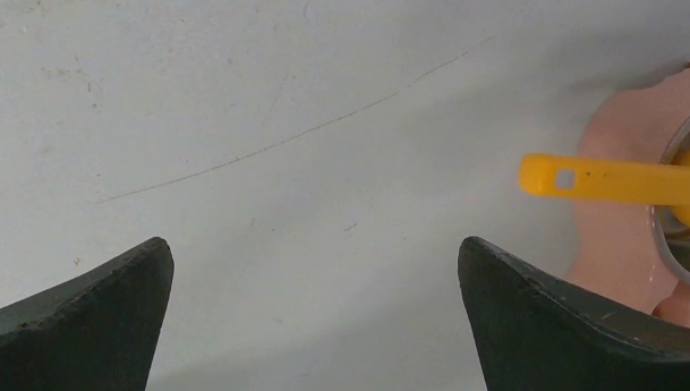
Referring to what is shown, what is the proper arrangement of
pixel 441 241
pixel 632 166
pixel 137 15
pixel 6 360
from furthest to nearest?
pixel 441 241 > pixel 632 166 > pixel 137 15 > pixel 6 360

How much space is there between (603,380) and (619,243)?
0.29 m

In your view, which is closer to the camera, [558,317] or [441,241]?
[558,317]

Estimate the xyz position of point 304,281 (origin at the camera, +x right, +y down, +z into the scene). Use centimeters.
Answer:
(-2.7, 5.5, 31.5)

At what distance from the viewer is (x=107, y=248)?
0.909 ft

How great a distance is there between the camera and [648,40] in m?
0.34

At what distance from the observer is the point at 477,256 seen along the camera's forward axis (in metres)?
0.13

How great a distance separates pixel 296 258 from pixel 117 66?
0.506 feet

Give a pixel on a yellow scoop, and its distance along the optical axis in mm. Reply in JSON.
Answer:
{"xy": [646, 181], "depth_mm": 280}

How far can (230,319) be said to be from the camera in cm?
30.7

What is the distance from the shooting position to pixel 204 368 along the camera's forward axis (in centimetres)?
30.9

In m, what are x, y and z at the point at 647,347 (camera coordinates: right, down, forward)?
(0.042, 0.021, 0.070)

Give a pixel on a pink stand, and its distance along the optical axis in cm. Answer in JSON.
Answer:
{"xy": [623, 244], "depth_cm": 32.8}

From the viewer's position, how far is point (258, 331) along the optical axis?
31.4 cm

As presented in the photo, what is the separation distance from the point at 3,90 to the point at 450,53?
257 millimetres

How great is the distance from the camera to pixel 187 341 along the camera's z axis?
0.30 metres

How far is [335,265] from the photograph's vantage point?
31.8cm

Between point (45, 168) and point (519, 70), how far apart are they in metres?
0.29

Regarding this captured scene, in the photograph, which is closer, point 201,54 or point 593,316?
point 593,316
